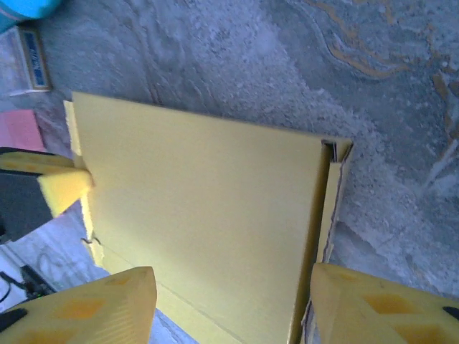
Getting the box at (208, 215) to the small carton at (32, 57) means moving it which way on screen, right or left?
Left.
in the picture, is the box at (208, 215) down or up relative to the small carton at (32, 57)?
Down.
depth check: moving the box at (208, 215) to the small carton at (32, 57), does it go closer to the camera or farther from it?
Farther.
